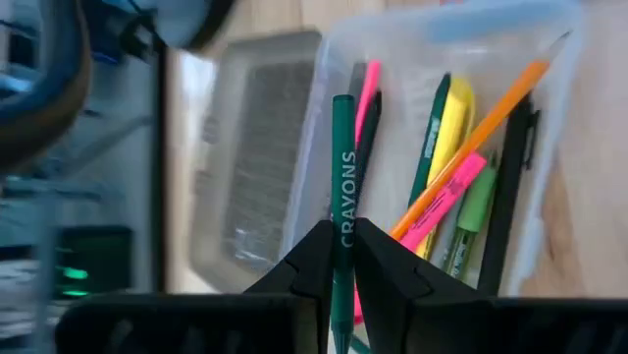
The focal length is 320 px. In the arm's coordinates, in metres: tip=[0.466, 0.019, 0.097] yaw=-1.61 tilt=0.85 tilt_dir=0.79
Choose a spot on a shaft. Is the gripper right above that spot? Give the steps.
Shaft: pixel (340, 258)
Spot straight below the gripper: (434, 237)
Offset right in the picture ≈ 0.006 m, after correcting for the viewing angle (in raw pixels, the point is left of the landing spot)
Offset up in the picture ≈ -0.007 m
Picture right, in the arm's axes = (cos(yaw), sin(yaw)) = (cos(-1.61), sin(-1.61)) = (-0.039, -0.999)
Picture up, in the arm's axes = (-sin(yaw), cos(yaw)) = (0.999, -0.039)
Move = offset right · picture right + offset up · picture up = 0.006 · (-0.039, -0.999) + (-0.007) · (0.999, -0.039) = (-0.007, -0.006) m
Goal = tip + move = (0.466, 0.019) + (-0.007, -0.006) = (0.459, 0.013) m
Length of the move = √((-0.007)² + (-0.006)²) = 0.009 m
Lined up (within 0.02 m)? 0.009 < 0.02, so yes
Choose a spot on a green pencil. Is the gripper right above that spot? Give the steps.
Green pencil: pixel (342, 187)
Spot straight below the gripper: (434, 237)
Offset right in the picture ≈ 0.007 m, after correcting for the viewing angle (in raw pixels, the point is left of the landing spot)
Offset up in the picture ≈ 0.014 m
Picture right, in the arm's axes = (cos(yaw), sin(yaw)) = (cos(-1.61), sin(-1.61)) = (-0.039, -0.999)
Picture up, in the arm's axes = (-sin(yaw), cos(yaw)) = (0.999, -0.039)
Move = offset right · picture right + offset up · picture up = 0.007 · (-0.039, -0.999) + 0.014 · (0.999, -0.039) = (0.014, -0.008) m
Goal = tip + move = (0.466, 0.019) + (0.014, -0.008) = (0.480, 0.011) m
Length of the move = √(0.014² + (-0.008)²) = 0.016 m
Lined up (within 0.02 m)? 0.016 < 0.02, so yes
